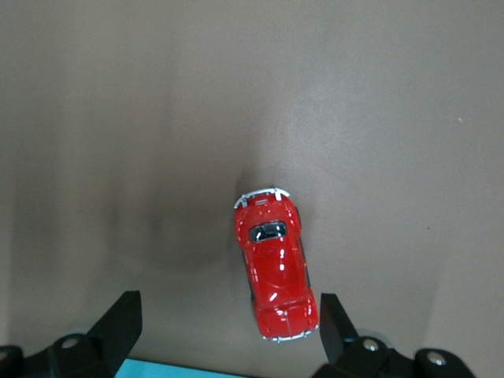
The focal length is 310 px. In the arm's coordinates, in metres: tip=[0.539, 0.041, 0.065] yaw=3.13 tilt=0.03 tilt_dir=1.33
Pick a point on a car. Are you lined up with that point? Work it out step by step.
Car: at (266, 216)
Spot straight below the gripper: (239, 255)
Gap right in the picture ~ 0.020 m
Gap up in the picture ~ 0.037 m
Picture right, in the arm's axes = (cos(yaw), sin(yaw)) = (cos(3.13), sin(3.13)) = (-1.000, 0.012)
Picture up, in the arm's axes = (-sin(yaw), cos(yaw)) = (-0.012, -1.000)
Move = gap right * picture right + gap up * picture up = 0.020 * (-1.000, 0.012) + 0.037 * (-0.012, -1.000) = (-0.020, -0.037) m
New position = tip + move = (0.539, 0.041) + (-0.020, -0.037) = (0.519, 0.004) m
Distance to move = sqrt((-0.020)**2 + (-0.037)**2) = 0.042 m
Lined up (within 0.02 m)? 0.042 >= 0.02, so no
